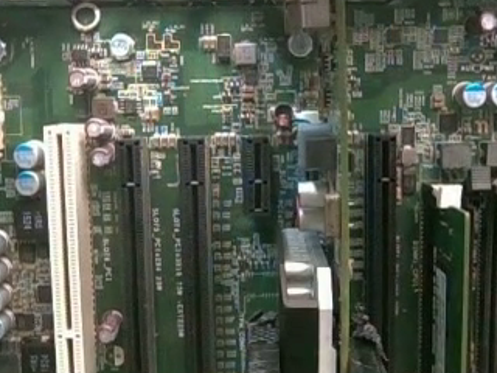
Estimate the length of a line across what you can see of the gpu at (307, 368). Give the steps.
Actual size ≈ 1.2 cm
Edge pixels: (280, 368), (336, 368)
Apparent size = 336 - 280 = 56 px
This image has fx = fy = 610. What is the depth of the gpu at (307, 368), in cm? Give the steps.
Depth = focal length · actual size / apparent size = 610 · 1.2 / 56 = 13.1 cm
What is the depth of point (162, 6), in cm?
19.9
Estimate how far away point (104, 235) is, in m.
0.205
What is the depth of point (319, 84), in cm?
20.3
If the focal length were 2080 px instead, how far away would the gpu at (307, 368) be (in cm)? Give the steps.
Depth = focal length · actual size / apparent size = 2080 · 1.2 / 56 = 44.6 cm
